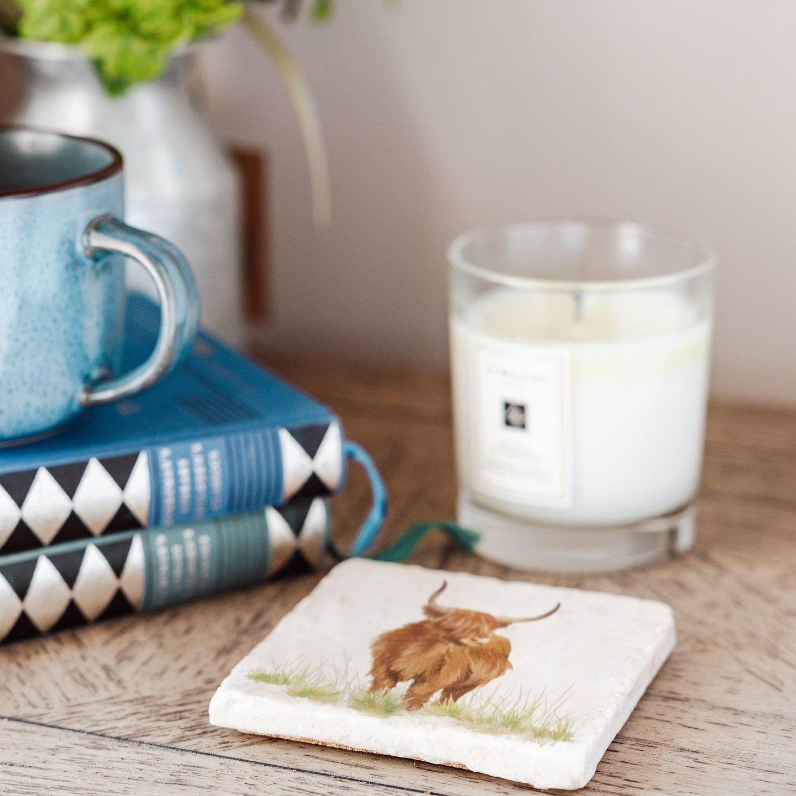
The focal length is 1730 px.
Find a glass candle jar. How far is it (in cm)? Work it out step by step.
Pixel: (579, 390)
Opposite edges: (579, 220), (579, 569)
Apparent size = 569 − 220 = 349 px
True size ≈ 10.7 cm
Distance = focal length × true size ÷ apparent size = 1730 × 10.7 ÷ 349 = 53.0 cm
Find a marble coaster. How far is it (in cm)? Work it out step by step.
Pixel: (452, 670)
Opposite edges: (232, 670), (656, 670)
Apparent size = 656 − 232 = 424 px
True size ≈ 11.1 cm
Distance = focal length × true size ÷ apparent size = 1730 × 11.1 ÷ 424 = 45.3 cm
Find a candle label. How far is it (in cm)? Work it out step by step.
Pixel: (522, 422)
Opposite edges: (511, 344), (533, 504)
Apparent size = √((533 − 511)² + (504 − 344)²) = 162 px
True size ≈ 4.9 cm
Distance = focal length × true size ÷ apparent size = 1730 × 4.9 ÷ 162 = 52.3 cm
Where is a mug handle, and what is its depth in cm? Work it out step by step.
Pixel: (168, 297)
Opposite edges: (144, 232), (150, 386)
Apparent size = √((150 − 144)² + (386 − 232)²) = 154 px
True size ≈ 4.4 cm
Distance = focal length × true size ÷ apparent size = 1730 × 4.4 ÷ 154 = 49.4 cm
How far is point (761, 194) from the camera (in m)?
0.67
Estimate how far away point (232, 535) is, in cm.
51.4
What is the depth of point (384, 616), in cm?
48.3
